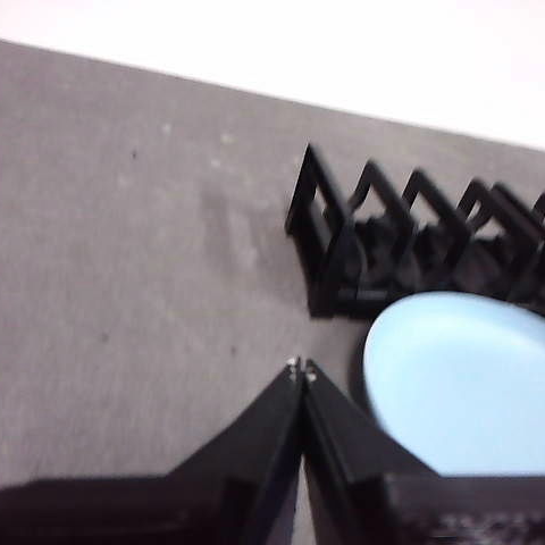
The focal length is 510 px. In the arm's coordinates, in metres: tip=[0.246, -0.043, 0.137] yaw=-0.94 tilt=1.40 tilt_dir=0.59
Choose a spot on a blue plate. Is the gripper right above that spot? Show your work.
Blue plate: at (497, 392)
Going straight down, the gripper lands: below the image
Gap right in the image: about 0.169 m
Gap up in the image: about 0.162 m
Image right, in the arm's axes = (cos(yaw), sin(yaw)) = (cos(-0.94), sin(-0.94)) = (0.590, -0.808)
Image up, in the arm's axes = (-sin(yaw), cos(yaw)) = (0.808, 0.590)
Move = gap right * image right + gap up * image up = 0.169 * (0.590, -0.808) + 0.162 * (0.808, 0.590) = (0.231, -0.041) m
Target = tip + move = (0.246, -0.043) + (0.231, -0.041) = (0.477, -0.084) m
Distance to move = sqrt(0.231^2 + (-0.041)^2) = 0.235 m
Lined up (within 0.02 m)? 0.235 >= 0.02, so no
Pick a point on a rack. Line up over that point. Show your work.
Rack: at (441, 239)
Going straight down, the gripper lands: below the image
Gap right in the image: about 0.142 m
Gap up in the image: about 0.290 m
Image right, in the arm's axes = (cos(yaw), sin(yaw)) = (cos(-0.94), sin(-0.94)) = (0.590, -0.808)
Image up, in the arm's axes = (-sin(yaw), cos(yaw)) = (0.808, 0.590)
Move = gap right * image right + gap up * image up = 0.142 * (0.590, -0.808) + 0.290 * (0.808, 0.590) = (0.318, 0.056) m
Target = tip + move = (0.246, -0.043) + (0.318, 0.056) = (0.564, 0.013) m
Distance to move = sqrt(0.318^2 + 0.056^2) = 0.323 m
Lined up to begin with (within 0.02 m)? 0.323 >= 0.02, so no
